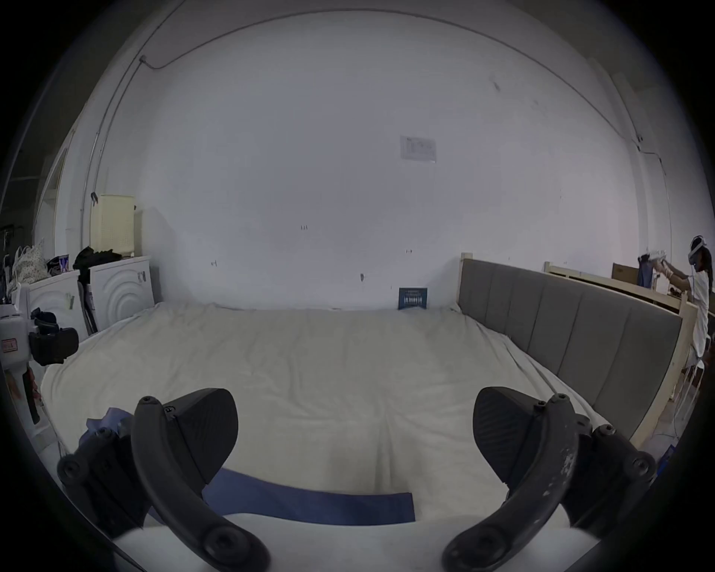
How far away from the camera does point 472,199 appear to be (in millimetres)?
1135

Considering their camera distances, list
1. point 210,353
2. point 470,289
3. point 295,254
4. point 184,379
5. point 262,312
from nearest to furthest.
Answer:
point 184,379
point 210,353
point 470,289
point 262,312
point 295,254

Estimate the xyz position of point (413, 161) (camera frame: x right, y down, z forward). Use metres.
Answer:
(0.331, -0.746, 1.090)

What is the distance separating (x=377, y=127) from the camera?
103.9 cm

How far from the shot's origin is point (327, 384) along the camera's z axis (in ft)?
1.703

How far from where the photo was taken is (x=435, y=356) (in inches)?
25.41

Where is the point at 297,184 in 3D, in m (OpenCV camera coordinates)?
(-0.350, -0.594, 1.110)

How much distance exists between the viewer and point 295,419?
388 mm

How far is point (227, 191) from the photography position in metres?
1.099

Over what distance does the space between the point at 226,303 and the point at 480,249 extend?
5.596ft

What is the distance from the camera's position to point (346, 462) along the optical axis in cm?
29.4

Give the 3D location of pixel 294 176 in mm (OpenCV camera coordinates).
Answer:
(-375, -648, 1098)

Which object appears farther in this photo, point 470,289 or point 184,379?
point 470,289

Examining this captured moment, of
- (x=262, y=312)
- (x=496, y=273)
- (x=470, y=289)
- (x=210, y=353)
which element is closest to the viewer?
(x=210, y=353)

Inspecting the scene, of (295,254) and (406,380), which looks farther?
(295,254)

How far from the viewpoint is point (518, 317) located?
608 mm

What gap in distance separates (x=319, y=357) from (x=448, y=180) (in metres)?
1.201

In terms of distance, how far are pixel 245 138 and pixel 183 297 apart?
1.205 meters

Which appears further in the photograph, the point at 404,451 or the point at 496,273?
the point at 496,273

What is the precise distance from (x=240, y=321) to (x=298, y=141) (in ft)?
3.525

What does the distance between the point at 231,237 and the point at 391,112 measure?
50.16 inches

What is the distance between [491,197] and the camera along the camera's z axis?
1129 millimetres

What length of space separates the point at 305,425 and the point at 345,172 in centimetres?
119.8
